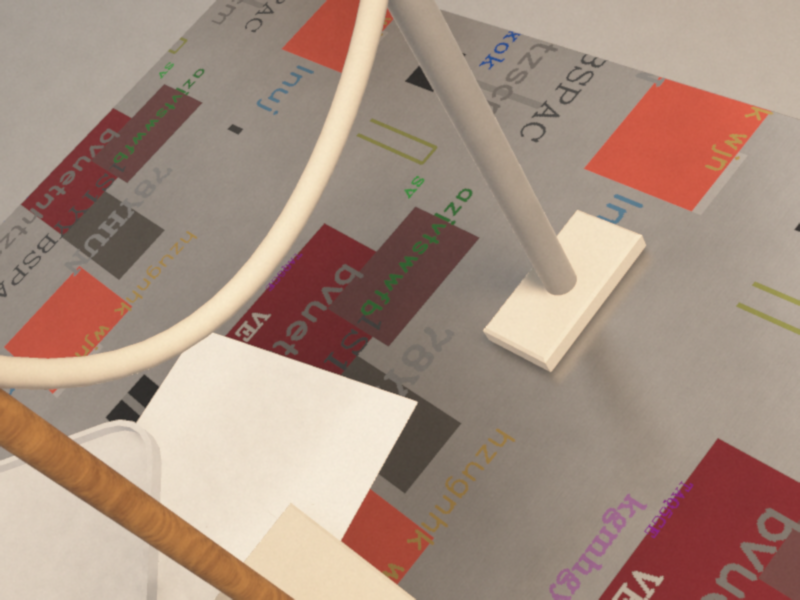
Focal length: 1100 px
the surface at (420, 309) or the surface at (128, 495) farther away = the surface at (420, 309)
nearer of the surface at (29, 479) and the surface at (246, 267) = the surface at (246, 267)
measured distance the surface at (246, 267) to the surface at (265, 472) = 25 cm
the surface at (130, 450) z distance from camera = 77 cm
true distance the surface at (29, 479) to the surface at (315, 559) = 27 cm
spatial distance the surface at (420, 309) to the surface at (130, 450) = 23 cm
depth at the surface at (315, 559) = 64 cm
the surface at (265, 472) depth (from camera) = 71 cm
